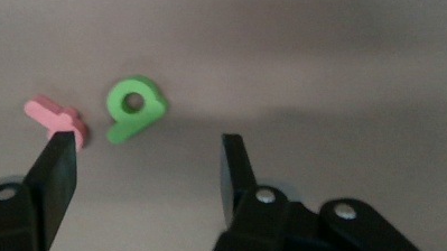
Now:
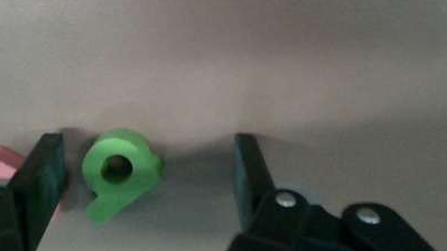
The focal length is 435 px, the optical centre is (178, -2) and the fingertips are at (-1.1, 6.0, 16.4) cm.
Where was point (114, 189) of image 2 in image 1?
[130, 118]
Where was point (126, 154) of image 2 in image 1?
[140, 92]
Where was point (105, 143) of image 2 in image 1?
[125, 84]
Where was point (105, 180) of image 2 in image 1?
[123, 111]
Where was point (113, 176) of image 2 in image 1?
[130, 108]
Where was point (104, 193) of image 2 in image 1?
[122, 120]
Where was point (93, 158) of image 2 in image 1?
[115, 94]
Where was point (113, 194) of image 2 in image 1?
[129, 121]
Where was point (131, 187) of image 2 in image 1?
[143, 117]
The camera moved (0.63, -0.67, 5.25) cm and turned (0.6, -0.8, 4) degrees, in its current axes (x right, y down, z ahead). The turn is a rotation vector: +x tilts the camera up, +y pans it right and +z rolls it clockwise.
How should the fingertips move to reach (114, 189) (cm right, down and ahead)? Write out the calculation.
In image 1: (130, 118)
Lens distortion: small
Corrected for the turn = (130, 118) rotated by (-0.6, 0.8, -4) degrees = (145, 126)
Disparity in y = 126 - 189 = -63 px
Pixels from centre = 126 - (-2) = 128 px
Depth = (focal length · move down - pixels from centre · move ahead) / disparity = (435 · (-0.67) - 128 · 5.25) / (-63) = (-291.45 - 672) / (-63) = -963.45 / (-63) = 15.3 cm
Right of the camera = (x - centre x) · depth / focal length = (114 - 178) · 15.3 / 435 = -2.3 cm
Down from the camera = (y - centre y) · depth / focal length = (189 - (-2)) · 15.3 / 435 = 6.7 cm
Offset = (right, down, depth) - fingertips = (-2.3, 6.7, 15.3) - (-1.1, 6.0, 16.4) = (-1.2, 0.7, -1.1) cm
Between the fingers? yes
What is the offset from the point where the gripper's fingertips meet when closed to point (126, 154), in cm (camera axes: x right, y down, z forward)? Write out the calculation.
In image 1: (140, 92)
Lens distortion: small
Corrected for the turn = (140, 92) rotated by (-0.6, 0.8, -4) degrees = (153, 99)
Disparity in y = 99 - 154 = -55 px
Pixels from centre = 99 - (-2) = 101 px
Depth = (focal length · move down - pixels from centre · move ahead) / disparity = (435 · (-0.67) - 101 · 5.25) / (-55) = (-291.45 - 530.25) / (-55) = -821.7 / (-55) = 14.9 cm
Right of the camera = (x - centre x) · depth / focal length = (126 - 178) · 14.9 / 435 = -1.8 cm
Down from the camera = (y - centre y) · depth / focal length = (154 - (-2)) · 14.9 / 435 = 5.3 cm
Offset = (right, down, depth) - fingertips = (-1.8, 5.3, 14.9) - (-1.1, 6.0, 16.4) = (-0.7, -0.7, -1.5) cm
Between the fingers? yes
